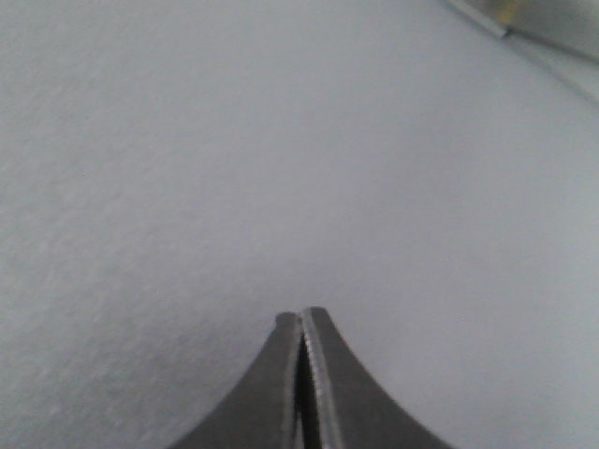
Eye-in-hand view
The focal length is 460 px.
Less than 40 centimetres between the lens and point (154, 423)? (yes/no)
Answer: yes
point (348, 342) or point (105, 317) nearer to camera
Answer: point (105, 317)
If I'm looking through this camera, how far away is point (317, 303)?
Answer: around 20.1 centimetres
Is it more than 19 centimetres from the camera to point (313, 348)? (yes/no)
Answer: no
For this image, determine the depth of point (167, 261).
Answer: around 18.4 centimetres
